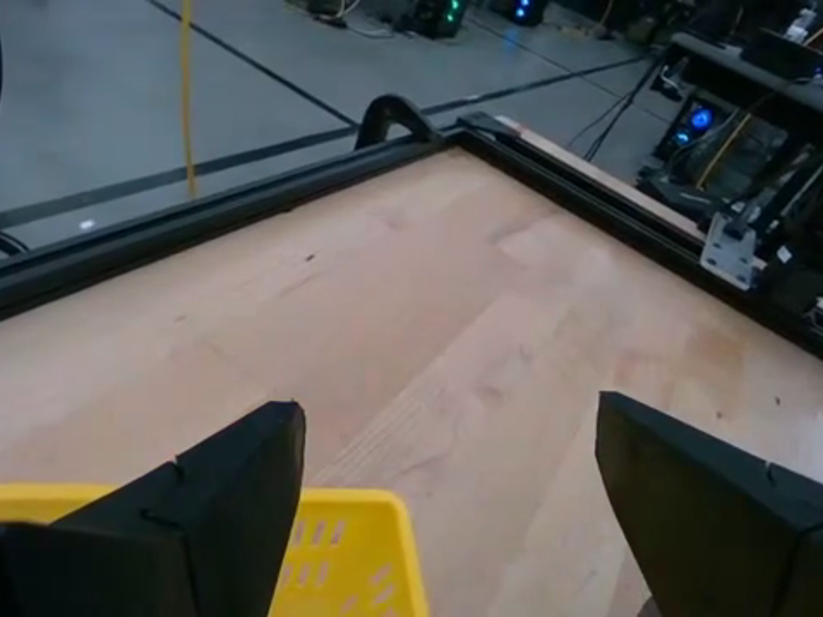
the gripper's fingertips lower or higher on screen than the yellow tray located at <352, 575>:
Higher
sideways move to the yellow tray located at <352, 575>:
Left by 0.03 meters
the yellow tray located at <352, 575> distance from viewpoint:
0.20 meters
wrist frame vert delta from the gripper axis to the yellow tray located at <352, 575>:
Down by 0.10 meters
